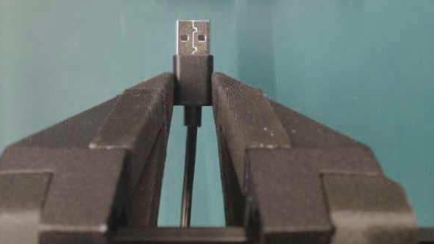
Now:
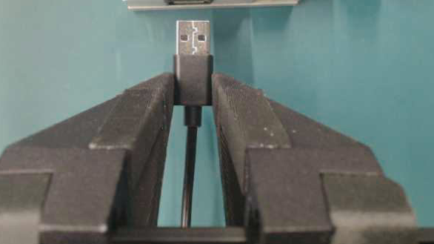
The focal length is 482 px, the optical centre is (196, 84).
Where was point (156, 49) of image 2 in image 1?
[154, 11]
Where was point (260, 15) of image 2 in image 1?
out of view
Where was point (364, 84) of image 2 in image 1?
[349, 45]
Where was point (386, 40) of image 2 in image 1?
[370, 4]
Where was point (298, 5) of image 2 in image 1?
out of view
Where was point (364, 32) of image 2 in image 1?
out of view
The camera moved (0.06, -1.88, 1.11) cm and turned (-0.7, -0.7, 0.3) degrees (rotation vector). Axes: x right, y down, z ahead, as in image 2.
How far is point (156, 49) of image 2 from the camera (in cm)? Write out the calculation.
Match in image 1: (154, 11)
Lens distortion: small
Without the rotation = (154, 11) rotated by (0.7, 0.7, -0.3) degrees = (159, 5)
Disparity in y = 5 - 49 = -44 px
Pixels from centre = 5 - 84 = -79 px
Depth = (focal length * move down - pixels from centre * move ahead) / disparity = (482 * (-1.88) - (-79) * 1.11) / (-44) = (-906.16 - (-87.69)) / (-44) = -818.47 / (-44) = 18.6 cm
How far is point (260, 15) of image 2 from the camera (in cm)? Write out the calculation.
Match in image 1: out of view, so can't triangulate
Estimated depth: about 18.9 cm
